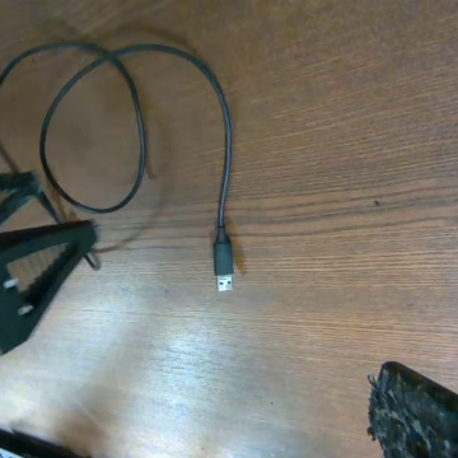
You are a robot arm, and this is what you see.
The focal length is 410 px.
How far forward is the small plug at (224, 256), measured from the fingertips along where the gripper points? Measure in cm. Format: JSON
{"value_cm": 20.4}
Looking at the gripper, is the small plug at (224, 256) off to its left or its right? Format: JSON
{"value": "right"}
